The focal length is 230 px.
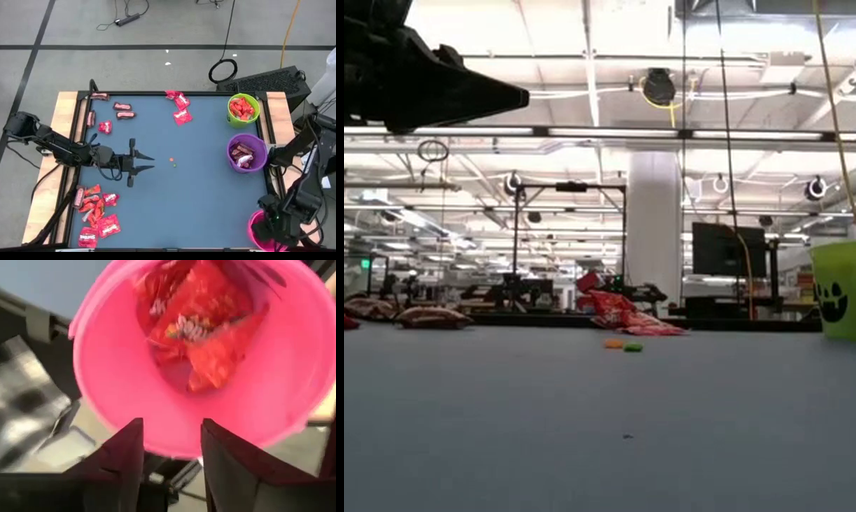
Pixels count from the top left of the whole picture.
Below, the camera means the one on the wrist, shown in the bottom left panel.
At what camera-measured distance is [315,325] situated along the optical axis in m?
0.119

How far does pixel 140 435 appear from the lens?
0.084 meters

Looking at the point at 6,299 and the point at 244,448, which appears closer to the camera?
the point at 244,448

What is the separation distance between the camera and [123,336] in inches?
6.40

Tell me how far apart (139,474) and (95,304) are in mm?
82

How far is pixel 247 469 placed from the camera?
0.064m

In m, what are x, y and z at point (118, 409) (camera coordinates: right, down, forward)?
(-0.036, 0.017, 0.158)

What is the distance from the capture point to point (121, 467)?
5.9 cm

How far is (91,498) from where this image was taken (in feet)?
0.119

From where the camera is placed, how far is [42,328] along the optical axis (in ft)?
0.767

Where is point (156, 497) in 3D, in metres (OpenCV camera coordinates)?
(-0.020, 0.187, 0.377)

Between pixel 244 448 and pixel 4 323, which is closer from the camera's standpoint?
pixel 244 448

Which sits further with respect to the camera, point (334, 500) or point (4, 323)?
point (4, 323)

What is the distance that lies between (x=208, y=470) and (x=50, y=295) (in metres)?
0.219

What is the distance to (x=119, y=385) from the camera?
0.163m

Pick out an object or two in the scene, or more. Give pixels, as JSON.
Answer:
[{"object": "pink basket", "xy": [207, 351]}]

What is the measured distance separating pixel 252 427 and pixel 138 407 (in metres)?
0.082

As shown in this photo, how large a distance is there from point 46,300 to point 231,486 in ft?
0.771
